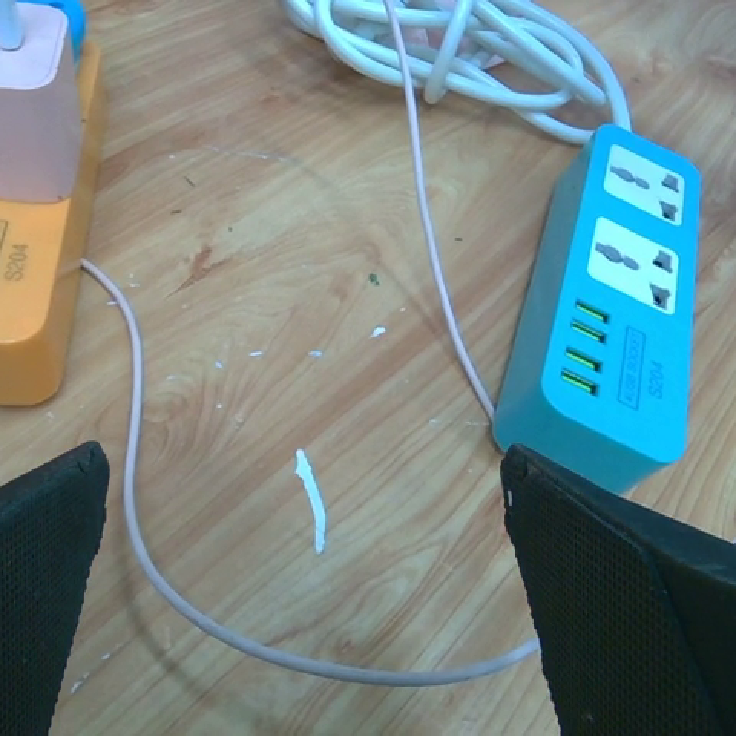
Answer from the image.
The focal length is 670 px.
Looking at the picture, is the pink plug at column 16, row 83 to the right or to the left of the fingertips?
[a] right [b] left
b
If we drive the gripper forward 2 in, do the fingertips go past the point where they'd be even with the pink plug at column 16, row 83?
[a] Yes [b] No
b
